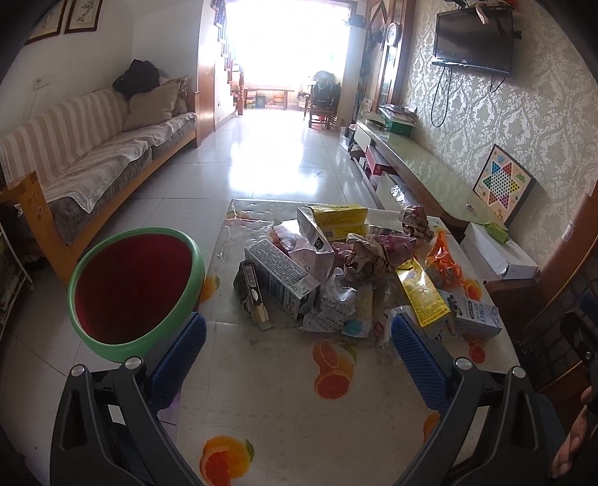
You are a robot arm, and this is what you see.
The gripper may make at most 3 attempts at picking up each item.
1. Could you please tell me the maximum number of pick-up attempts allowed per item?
At most 3 attempts are allowed for each item.
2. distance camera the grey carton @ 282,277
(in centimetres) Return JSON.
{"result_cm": 28}
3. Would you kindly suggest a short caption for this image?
Cluttered table in a bright living room
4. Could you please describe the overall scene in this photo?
A gripper is held over a table with a pile of empty-looking boxes and crumpled wrappers, and a round green-rimmed tub stands to the left. Behind it is a tiled living room with a sofa on the left and a wall-mounted television on the right. Bright daylight comes in from the far end of the room.
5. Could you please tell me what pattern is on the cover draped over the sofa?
The sofa cover has a striped pattern.
